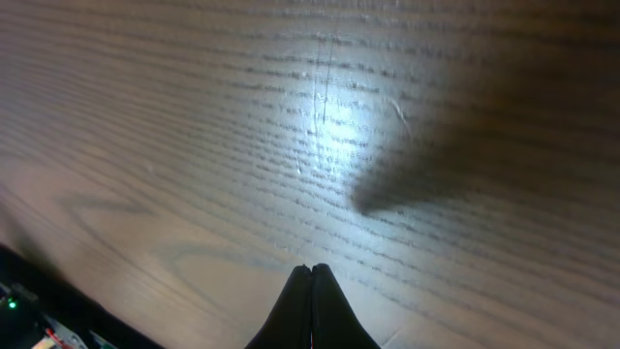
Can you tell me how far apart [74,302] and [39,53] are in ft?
1.06

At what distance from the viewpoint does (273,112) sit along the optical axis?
0.10 m

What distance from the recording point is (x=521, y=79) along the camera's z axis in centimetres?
6.6

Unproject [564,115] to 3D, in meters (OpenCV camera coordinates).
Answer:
(0.054, -0.012, 0.066)

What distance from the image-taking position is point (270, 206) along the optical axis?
0.404 feet

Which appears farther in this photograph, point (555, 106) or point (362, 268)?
point (362, 268)

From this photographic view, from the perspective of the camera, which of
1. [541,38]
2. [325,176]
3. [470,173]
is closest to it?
[541,38]

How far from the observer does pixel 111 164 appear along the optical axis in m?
0.16

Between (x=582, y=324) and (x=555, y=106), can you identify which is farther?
(x=582, y=324)

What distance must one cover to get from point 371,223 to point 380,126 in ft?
0.12

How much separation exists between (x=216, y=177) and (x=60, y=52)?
8.7 centimetres

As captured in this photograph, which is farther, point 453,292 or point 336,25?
point 453,292

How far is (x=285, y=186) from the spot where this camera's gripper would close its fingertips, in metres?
0.04

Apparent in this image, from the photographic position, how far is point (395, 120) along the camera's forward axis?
8.3 centimetres

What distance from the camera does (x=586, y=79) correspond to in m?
0.06

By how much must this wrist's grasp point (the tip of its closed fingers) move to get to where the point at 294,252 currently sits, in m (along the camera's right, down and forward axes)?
(-0.005, -0.002, 0.037)

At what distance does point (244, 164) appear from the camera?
117 mm

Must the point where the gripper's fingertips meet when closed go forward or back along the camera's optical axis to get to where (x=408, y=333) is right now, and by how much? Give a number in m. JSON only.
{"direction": "forward", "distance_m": 0.031}

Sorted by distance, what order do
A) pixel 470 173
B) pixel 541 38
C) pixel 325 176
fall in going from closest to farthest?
pixel 541 38, pixel 470 173, pixel 325 176

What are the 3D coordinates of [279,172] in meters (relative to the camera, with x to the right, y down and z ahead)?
(-0.010, 0.000, 0.112)

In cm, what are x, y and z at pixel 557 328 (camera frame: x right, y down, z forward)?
(7.5, 4.6, 9.3)

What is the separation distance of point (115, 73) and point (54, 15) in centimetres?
3.2

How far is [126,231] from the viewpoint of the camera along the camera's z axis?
19.9 centimetres

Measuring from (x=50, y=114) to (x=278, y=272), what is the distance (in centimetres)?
14.6

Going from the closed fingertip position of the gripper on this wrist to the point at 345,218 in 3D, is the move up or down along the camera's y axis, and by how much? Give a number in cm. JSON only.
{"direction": "up", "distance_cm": 1.9}

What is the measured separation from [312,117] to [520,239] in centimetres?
6.7

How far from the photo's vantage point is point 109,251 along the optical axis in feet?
0.76
